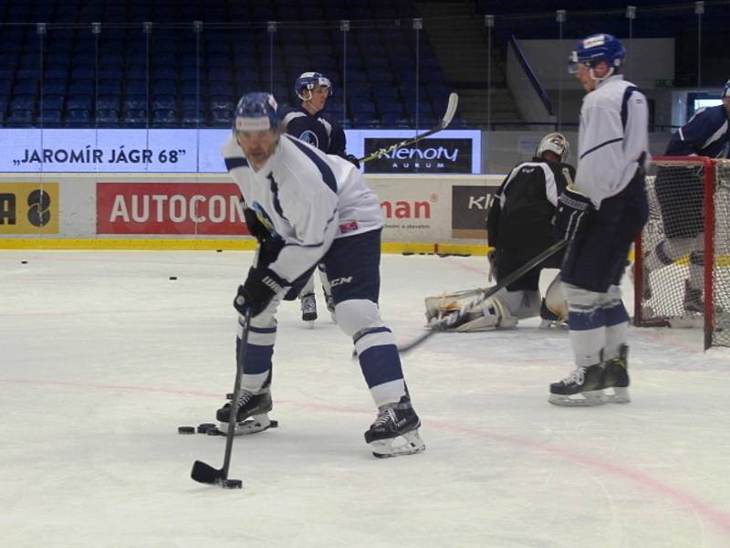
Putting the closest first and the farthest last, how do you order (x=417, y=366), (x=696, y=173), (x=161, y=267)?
(x=417, y=366) → (x=696, y=173) → (x=161, y=267)

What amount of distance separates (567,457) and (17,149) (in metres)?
14.3

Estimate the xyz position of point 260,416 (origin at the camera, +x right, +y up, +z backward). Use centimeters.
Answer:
(-28, -39, -670)

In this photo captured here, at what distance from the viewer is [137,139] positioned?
66.1 feet

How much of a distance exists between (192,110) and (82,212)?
130 centimetres

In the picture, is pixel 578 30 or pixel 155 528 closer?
pixel 155 528

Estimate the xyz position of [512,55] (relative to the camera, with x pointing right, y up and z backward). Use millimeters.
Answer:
(1361, 2018, -22728)

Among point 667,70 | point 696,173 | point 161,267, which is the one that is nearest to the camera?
point 696,173

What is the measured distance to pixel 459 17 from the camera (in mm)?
23885

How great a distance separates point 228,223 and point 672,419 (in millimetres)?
13303

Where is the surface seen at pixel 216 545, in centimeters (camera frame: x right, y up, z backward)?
(-27, -50, -449)

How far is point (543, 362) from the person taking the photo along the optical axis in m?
9.37

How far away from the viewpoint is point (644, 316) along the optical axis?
11.5 metres

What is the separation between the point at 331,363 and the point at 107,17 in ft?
45.3

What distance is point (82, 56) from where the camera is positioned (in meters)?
21.5

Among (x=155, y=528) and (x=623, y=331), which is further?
(x=623, y=331)

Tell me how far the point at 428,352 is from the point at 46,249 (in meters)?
10.7

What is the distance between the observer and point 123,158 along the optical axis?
65.8 feet

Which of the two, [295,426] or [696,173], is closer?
[295,426]

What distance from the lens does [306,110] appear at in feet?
36.6

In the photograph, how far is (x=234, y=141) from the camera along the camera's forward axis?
605 centimetres

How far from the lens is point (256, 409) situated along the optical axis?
664cm

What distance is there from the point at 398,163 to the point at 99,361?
11028 millimetres
